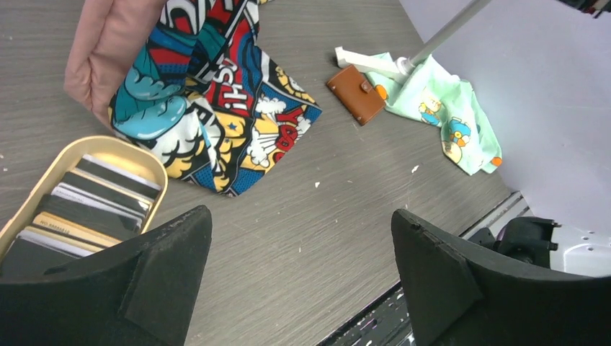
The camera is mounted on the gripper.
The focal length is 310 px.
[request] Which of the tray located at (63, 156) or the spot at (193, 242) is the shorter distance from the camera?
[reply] spot at (193, 242)
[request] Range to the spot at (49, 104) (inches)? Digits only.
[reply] 13.4
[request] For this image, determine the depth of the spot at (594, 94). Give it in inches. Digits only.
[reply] 24.0
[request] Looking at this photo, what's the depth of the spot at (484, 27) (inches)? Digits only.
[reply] 28.2
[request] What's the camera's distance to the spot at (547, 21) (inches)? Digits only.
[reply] 24.7
